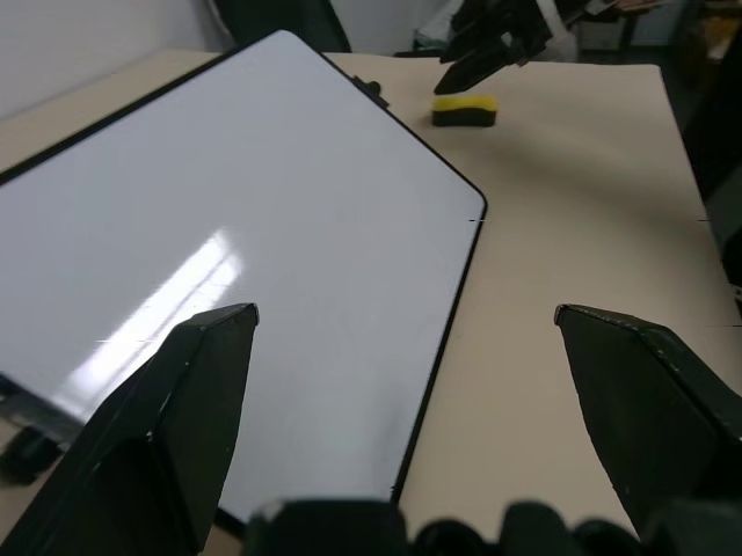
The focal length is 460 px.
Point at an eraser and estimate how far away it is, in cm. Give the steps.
Location: (464, 108)
Endpoints: (431, 111), (496, 111)
Apparent span = 496 - 431 = 65 px
Physical span ≈ 6.5 cm
Distance from the camera = focal length × physical span / apparent span = 460 × 6.5 / 65 = 46.0 cm
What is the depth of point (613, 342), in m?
0.082
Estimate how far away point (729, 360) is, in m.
0.241
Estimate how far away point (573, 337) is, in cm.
9.9
